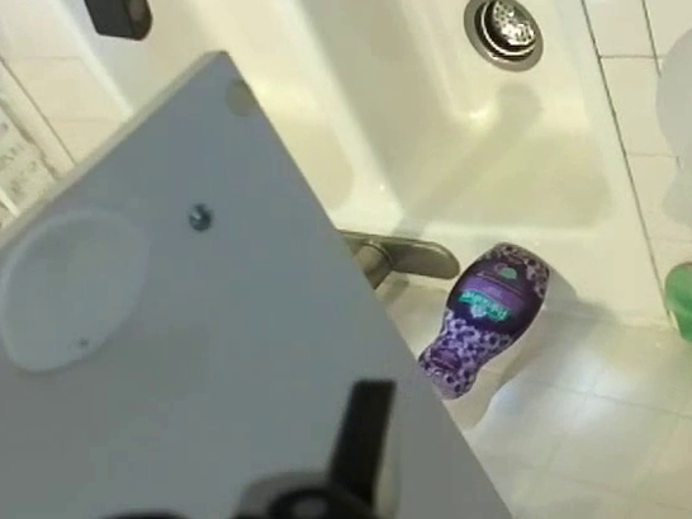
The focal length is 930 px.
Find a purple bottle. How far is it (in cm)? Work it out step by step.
Pixel: (498, 295)
Edge pixels: (451, 292), (511, 344)
Size in pixels = sqrt((511 - 451)**2 + (344 - 292)**2) = 79 px
Real size ~ 9.3 cm
Depth = focal length * real size / size in pixels = 930 * 9.3 / 79 = 109.5 cm
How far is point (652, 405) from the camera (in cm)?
102.4
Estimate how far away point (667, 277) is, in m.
1.029
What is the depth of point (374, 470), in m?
0.127
